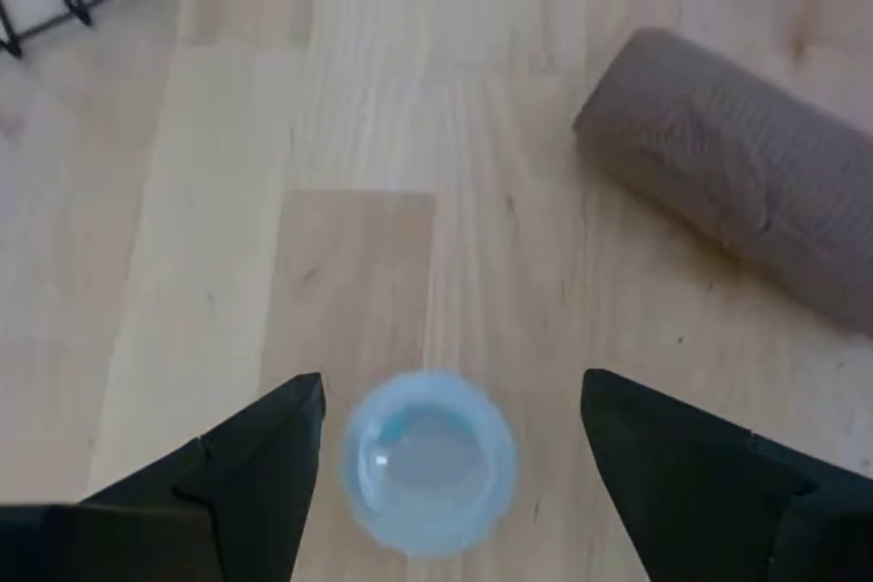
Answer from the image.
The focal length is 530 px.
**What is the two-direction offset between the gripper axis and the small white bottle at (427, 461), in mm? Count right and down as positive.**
-5, 26

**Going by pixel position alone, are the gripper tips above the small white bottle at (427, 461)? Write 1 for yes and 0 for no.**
1

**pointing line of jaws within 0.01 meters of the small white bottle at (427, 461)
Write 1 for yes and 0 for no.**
0

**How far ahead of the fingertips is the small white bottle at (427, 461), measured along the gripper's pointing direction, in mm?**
10

